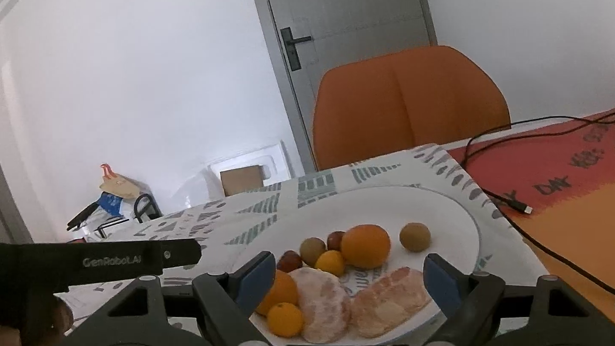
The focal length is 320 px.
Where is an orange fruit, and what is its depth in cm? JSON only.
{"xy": [365, 245], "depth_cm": 25.9}
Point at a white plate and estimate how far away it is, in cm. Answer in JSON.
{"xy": [392, 208], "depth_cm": 31.7}
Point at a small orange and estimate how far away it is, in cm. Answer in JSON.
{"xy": [285, 318], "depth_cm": 20.2}
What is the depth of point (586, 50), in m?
0.60
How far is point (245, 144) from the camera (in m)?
1.74
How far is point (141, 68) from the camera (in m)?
1.51
